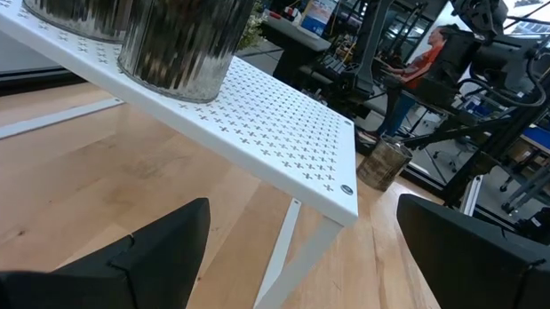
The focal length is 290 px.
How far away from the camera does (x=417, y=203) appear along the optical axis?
0.306ft

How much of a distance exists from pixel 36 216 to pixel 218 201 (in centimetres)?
17.2

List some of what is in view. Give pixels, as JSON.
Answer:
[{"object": "person", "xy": [431, 57]}]

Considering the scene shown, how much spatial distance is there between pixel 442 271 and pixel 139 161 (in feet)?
1.117

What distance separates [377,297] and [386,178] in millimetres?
317

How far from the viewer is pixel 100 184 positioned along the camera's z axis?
29.2cm

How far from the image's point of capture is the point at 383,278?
1.203ft

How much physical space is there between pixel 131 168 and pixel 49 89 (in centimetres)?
18.4

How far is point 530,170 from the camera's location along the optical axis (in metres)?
3.511

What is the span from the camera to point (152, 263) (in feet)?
0.222

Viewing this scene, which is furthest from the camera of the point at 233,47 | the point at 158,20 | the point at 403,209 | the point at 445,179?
the point at 445,179

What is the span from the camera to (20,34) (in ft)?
0.631

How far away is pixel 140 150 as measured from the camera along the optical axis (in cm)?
36.4

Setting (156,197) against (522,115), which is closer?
(156,197)

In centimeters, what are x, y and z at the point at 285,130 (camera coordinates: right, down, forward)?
(0.9, -2.1, 24.4)

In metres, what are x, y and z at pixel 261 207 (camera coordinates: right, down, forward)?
(-0.017, 0.069, 0.376)

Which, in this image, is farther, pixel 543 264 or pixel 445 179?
pixel 445 179

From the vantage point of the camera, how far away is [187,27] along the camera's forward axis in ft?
0.584
